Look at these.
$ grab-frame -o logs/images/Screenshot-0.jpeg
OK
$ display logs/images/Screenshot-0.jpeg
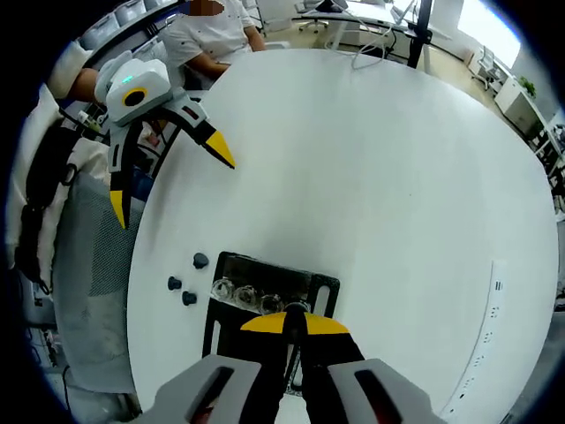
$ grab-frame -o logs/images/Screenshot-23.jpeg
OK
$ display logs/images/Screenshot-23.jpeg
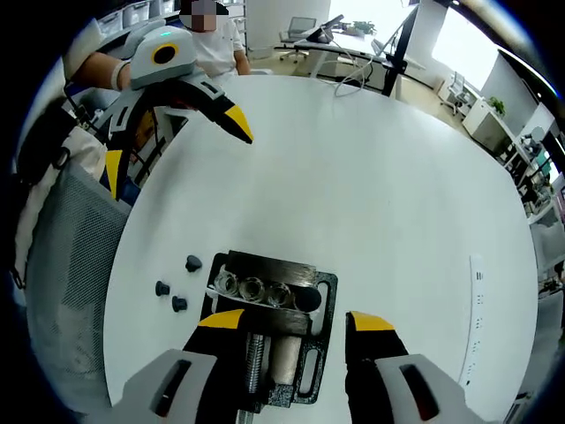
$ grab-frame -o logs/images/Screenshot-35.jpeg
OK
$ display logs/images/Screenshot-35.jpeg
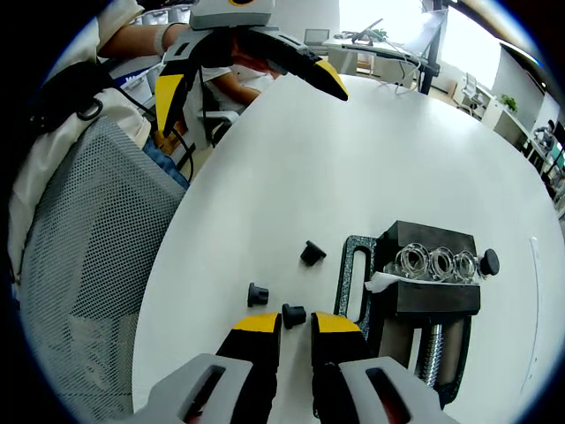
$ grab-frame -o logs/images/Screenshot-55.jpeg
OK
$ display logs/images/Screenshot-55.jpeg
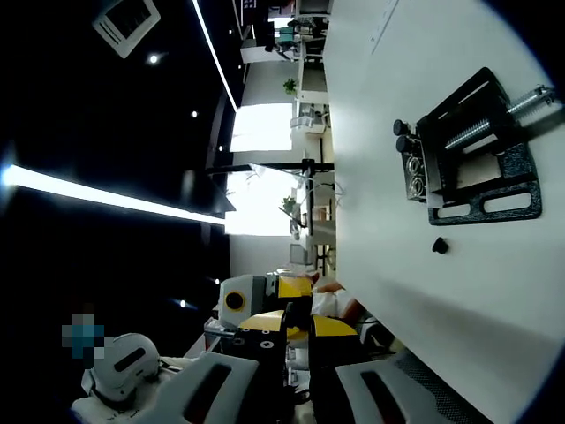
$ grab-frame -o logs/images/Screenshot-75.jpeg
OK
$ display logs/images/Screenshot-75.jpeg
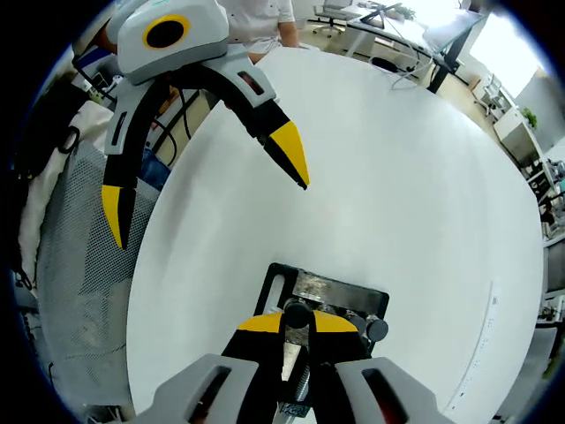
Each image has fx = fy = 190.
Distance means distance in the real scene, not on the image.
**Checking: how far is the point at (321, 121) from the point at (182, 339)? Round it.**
35 centimetres

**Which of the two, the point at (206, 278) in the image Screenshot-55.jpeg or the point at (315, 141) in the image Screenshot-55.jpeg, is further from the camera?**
The point at (315, 141) in the image Screenshot-55.jpeg

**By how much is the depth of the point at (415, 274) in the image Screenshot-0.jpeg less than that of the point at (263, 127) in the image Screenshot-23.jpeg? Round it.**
12 centimetres

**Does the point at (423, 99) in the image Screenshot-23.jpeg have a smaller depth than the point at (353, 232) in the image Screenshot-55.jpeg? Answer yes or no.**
No

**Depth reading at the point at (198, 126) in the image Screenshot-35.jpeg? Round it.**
79 centimetres

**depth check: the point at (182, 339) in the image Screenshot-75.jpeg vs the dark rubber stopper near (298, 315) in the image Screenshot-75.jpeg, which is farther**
The point at (182, 339) in the image Screenshot-75.jpeg

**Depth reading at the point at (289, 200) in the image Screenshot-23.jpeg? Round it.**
24 centimetres

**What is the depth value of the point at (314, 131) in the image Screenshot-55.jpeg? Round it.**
445 centimetres

